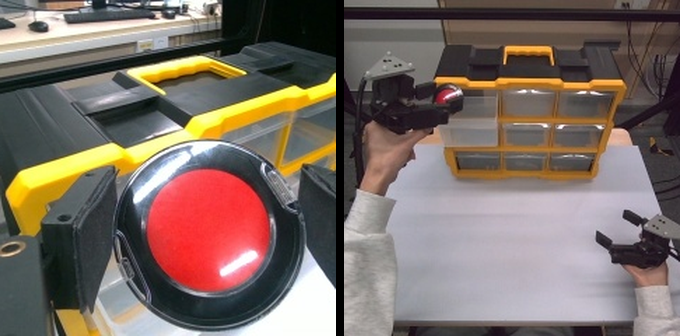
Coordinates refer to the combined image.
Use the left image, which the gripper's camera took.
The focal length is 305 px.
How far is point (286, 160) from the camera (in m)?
0.35
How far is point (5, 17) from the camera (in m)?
1.44
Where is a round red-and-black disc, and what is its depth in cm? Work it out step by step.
Location: (209, 233)
Endpoints: (118, 235), (304, 235)
Size in the image = 304 - 118 = 186 px
Physical size ~ 5.1 cm
Depth = focal length * physical size / size in the image = 305 * 5.1 / 186 = 8.4 cm
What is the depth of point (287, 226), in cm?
8.4
